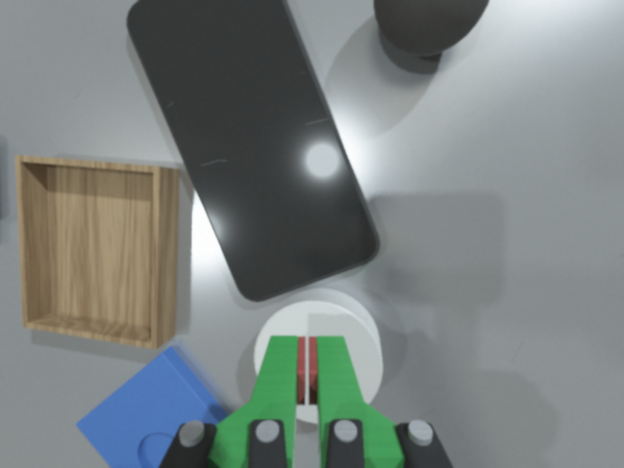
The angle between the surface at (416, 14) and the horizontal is 50 deg.
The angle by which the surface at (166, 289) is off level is 90 deg.
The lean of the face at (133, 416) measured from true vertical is 90 deg.
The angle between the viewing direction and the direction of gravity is 11 deg.
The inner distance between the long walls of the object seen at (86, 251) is 74mm.
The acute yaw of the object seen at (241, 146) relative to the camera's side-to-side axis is 68 deg.
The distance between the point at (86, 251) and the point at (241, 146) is 110mm.
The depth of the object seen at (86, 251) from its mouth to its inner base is 14mm.
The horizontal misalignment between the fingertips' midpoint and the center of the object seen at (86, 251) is 124mm.
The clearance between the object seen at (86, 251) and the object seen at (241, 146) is 7mm.
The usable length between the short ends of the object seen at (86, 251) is 87mm.
